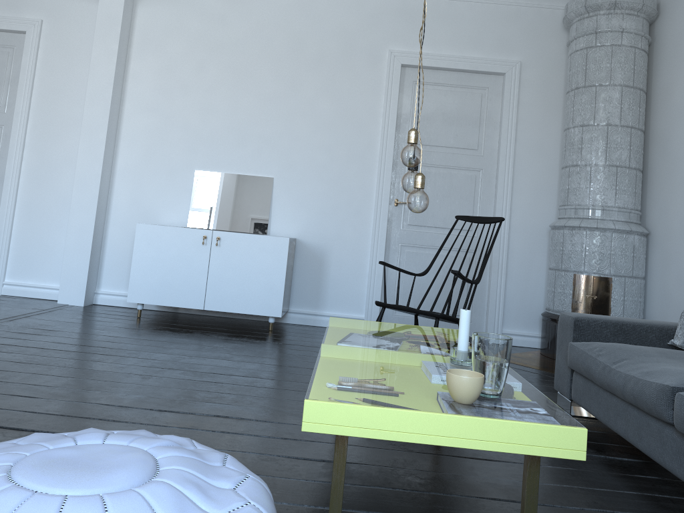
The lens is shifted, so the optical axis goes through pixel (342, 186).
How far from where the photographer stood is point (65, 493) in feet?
2.53

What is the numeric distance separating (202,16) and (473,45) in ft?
8.05

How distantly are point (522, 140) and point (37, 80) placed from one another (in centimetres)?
436

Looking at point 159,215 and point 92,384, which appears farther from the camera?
point 159,215

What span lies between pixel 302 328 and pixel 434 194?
63.7 inches

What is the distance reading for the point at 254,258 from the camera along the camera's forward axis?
14.9 feet

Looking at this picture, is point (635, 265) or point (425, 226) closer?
point (635, 265)

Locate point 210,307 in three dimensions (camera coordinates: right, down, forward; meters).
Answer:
(-1.01, 0.93, 4.52)

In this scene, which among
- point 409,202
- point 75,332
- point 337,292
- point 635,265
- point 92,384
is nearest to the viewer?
point 409,202

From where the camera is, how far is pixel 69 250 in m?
4.94

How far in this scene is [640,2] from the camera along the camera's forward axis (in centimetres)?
455

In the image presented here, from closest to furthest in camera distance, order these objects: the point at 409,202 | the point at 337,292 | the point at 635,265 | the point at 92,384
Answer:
1. the point at 409,202
2. the point at 92,384
3. the point at 635,265
4. the point at 337,292

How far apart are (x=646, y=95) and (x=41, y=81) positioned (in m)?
5.21

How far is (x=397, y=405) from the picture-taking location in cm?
795

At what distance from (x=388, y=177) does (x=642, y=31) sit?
2319mm

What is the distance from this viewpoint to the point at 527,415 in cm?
805

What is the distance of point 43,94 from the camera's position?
5.28 metres

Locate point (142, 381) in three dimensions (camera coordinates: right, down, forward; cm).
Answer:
(-94, 92, 276)

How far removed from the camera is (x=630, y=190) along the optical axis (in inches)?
176

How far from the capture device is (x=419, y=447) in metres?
2.22

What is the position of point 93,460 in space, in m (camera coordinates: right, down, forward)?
(-0.37, 0.41, 0.89)

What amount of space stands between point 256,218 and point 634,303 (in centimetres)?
306

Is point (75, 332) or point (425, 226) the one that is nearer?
point (75, 332)
